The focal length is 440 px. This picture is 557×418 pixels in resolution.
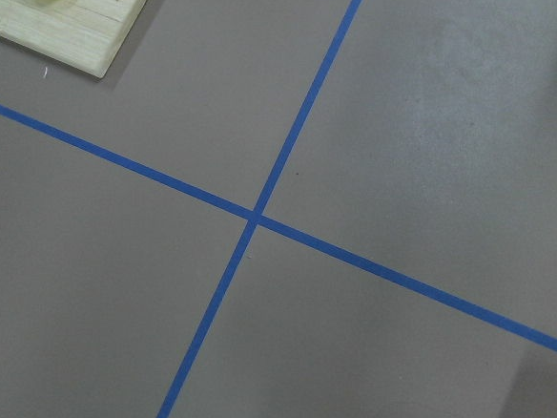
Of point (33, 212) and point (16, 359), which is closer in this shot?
point (16, 359)

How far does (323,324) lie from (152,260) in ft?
0.593

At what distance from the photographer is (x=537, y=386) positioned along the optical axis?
1.226 ft

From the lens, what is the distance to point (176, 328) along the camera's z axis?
423 millimetres

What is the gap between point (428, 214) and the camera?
41.5cm

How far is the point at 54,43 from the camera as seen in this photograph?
49.3 centimetres

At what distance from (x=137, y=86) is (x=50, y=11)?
0.471 feet

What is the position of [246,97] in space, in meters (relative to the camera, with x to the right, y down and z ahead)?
(-0.034, -0.117, 0.464)

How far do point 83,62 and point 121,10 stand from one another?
72mm

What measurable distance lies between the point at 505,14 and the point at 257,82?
25.7cm

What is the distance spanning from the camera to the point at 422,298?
15.76 inches

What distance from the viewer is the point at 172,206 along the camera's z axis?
450 mm

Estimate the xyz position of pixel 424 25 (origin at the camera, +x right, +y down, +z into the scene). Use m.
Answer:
(0.149, -0.187, 0.454)

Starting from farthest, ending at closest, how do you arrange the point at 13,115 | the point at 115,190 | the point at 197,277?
the point at 13,115 > the point at 115,190 > the point at 197,277

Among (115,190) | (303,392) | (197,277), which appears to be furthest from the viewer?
(115,190)

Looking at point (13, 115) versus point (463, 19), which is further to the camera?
point (13, 115)

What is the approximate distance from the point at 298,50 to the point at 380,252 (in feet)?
0.747

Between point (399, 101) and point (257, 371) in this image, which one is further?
point (399, 101)

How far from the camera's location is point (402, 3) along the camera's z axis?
18.19 inches

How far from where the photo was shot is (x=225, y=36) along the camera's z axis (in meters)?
0.482

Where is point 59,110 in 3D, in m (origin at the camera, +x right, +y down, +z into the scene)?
(-0.246, -0.111, 0.491)

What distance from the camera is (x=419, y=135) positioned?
0.431 metres

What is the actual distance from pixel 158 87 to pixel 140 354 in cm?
28.0
